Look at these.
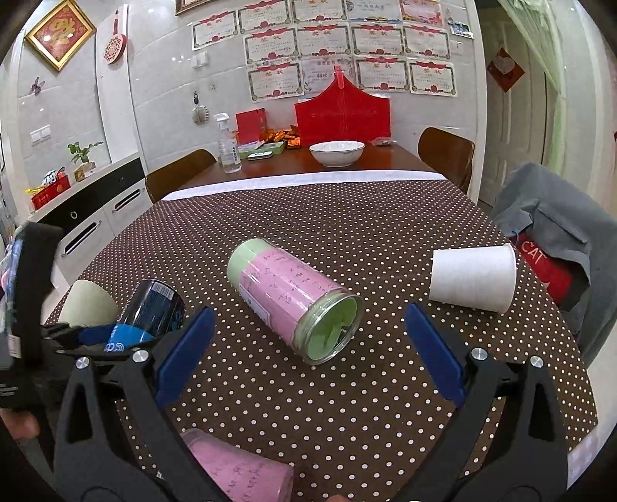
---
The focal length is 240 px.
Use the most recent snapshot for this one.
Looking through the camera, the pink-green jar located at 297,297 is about 7 in away.
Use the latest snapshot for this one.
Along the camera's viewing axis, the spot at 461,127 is 41 in out.
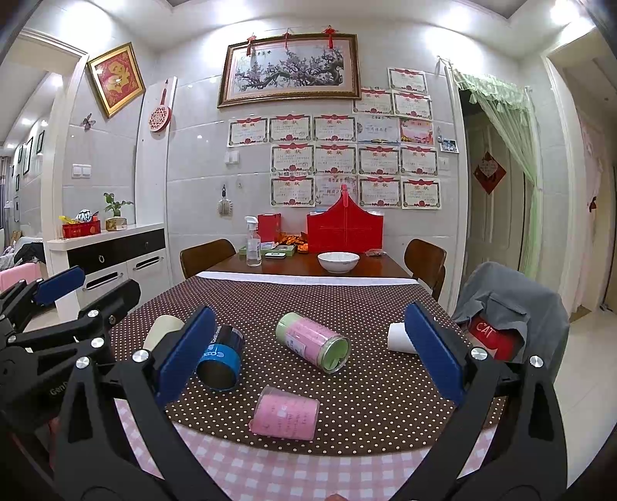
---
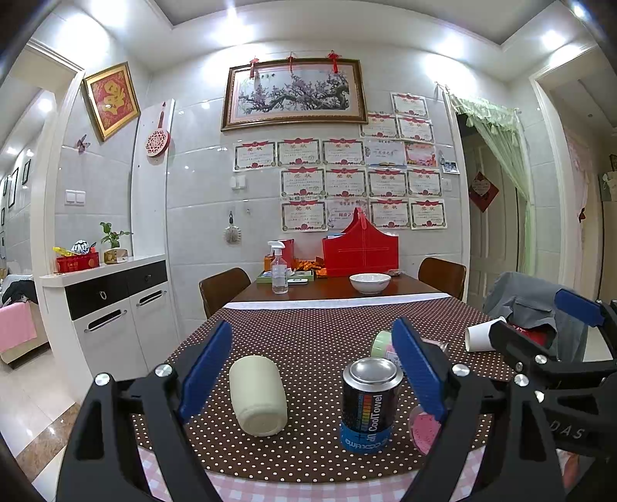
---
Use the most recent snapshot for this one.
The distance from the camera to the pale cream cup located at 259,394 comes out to 10 in.
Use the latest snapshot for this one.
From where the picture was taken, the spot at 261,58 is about 51 in away.
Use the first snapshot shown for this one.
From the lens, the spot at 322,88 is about 41 in away.
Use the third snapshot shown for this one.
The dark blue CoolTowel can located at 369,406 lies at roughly 8 in from the camera.
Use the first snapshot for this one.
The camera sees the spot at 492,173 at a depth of 70 in.
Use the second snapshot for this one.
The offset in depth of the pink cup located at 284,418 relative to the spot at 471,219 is -78 in.
